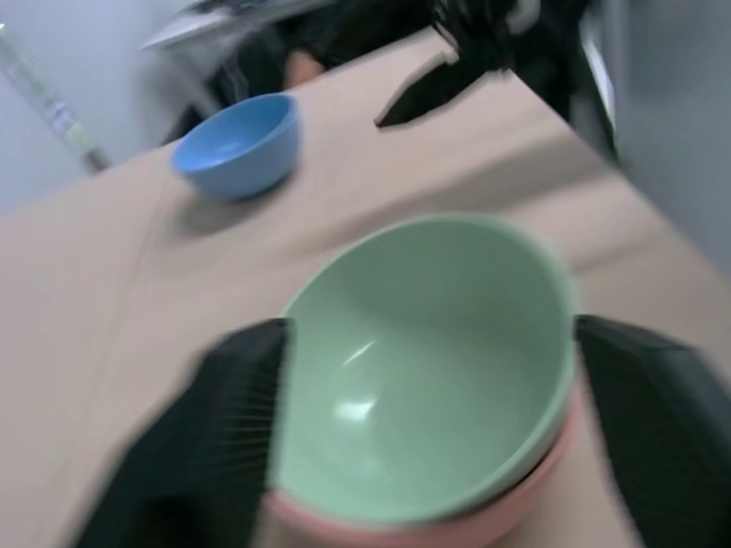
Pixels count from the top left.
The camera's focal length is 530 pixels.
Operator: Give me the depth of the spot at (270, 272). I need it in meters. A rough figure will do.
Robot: Around 0.40 m.
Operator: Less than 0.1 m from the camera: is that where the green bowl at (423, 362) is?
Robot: nope
